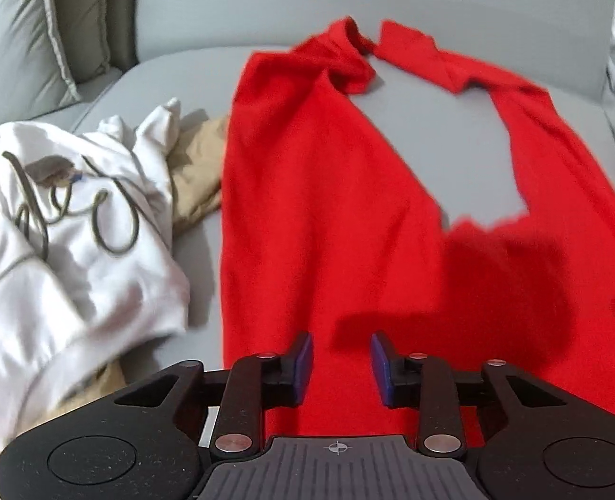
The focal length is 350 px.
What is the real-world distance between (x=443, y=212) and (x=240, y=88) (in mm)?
256

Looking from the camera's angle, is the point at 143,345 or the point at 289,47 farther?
the point at 289,47

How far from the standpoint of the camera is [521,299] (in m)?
0.214

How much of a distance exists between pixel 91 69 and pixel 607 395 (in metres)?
0.843

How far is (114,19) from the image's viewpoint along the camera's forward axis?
496mm

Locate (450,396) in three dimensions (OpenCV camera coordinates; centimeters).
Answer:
(3.3, 3.5, 7.4)

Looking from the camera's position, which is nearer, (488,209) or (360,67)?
(488,209)

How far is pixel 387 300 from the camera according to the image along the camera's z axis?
232mm

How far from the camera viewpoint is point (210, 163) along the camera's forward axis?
1.027 feet

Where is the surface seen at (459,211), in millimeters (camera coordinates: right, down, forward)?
(130, -34, 285)

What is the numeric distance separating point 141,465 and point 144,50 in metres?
0.715

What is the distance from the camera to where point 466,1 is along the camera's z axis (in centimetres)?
40.8

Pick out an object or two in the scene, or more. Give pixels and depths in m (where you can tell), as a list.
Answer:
- grey cushion [15,22]
- red garment [324,226]: 0.275 m
- crumpled white hoodie [63,246]: 0.199 m
- grey sofa seat [453,151]: 0.333 m

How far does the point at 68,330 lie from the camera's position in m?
0.167

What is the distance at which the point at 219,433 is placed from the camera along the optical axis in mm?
63

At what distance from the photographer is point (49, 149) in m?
0.238

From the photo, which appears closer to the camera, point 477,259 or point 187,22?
point 477,259

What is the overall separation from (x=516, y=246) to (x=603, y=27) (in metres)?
0.515
